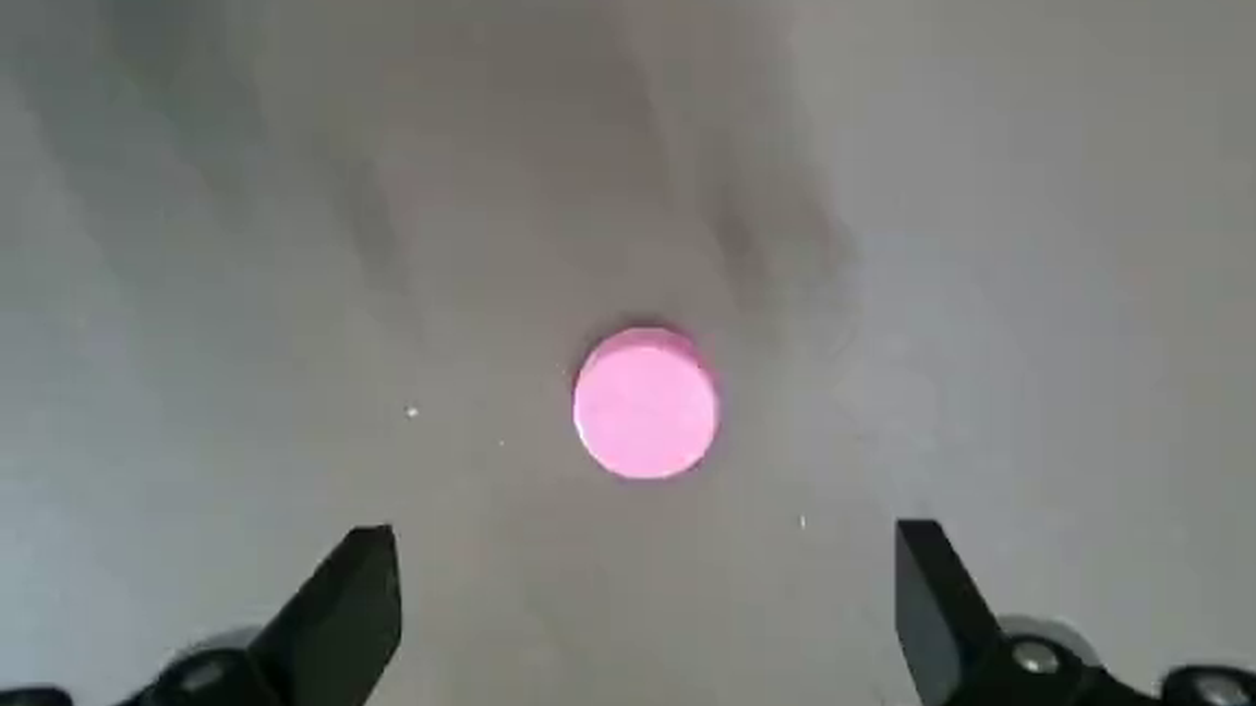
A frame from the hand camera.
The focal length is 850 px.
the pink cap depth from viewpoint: 8.8 in.
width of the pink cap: 1.5 in.
